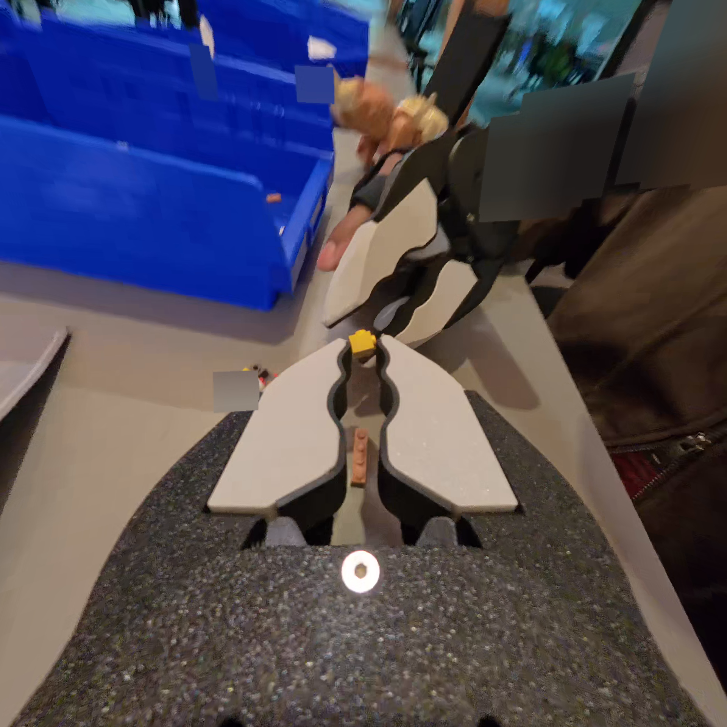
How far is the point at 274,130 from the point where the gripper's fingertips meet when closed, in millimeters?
290

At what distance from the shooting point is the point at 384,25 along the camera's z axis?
2040 millimetres

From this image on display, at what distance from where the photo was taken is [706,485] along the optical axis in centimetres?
19.4

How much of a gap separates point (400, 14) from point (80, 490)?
604.3 cm

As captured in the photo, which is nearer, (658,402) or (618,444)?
(658,402)

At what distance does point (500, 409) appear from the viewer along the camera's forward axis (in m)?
0.23

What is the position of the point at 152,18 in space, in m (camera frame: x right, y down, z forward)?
(-1.892, -3.084, 2.728)

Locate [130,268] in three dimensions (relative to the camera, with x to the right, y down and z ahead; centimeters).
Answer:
(-16.5, -6.7, 21.6)

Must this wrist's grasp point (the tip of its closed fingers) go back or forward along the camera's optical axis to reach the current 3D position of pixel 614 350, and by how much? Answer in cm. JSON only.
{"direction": "forward", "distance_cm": 11.5}

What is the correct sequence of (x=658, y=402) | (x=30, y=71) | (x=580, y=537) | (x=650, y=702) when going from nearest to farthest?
1. (x=650, y=702)
2. (x=580, y=537)
3. (x=658, y=402)
4. (x=30, y=71)

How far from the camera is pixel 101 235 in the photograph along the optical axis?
194 mm

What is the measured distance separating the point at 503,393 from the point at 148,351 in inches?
9.99

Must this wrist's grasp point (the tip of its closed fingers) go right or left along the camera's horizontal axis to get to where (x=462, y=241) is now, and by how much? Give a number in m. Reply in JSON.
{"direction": "right", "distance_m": 0.062}

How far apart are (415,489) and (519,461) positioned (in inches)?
1.06

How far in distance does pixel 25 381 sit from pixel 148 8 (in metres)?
4.38

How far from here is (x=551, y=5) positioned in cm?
377.3

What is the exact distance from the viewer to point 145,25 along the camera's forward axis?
0.47 meters

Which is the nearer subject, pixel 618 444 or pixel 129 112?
pixel 618 444

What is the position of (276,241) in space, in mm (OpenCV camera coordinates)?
(-52, -72, 181)

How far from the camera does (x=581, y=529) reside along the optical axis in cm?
5.9

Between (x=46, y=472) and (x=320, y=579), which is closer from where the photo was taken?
(x=320, y=579)

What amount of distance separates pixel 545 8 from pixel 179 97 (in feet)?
19.66

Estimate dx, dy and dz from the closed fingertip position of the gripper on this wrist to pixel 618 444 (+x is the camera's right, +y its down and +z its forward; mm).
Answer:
(208, 75, 104)

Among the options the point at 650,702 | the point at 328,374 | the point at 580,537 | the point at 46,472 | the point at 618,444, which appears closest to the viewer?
the point at 650,702

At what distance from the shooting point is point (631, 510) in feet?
0.64

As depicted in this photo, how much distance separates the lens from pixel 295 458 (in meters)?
0.07

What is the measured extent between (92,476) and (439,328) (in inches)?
7.92
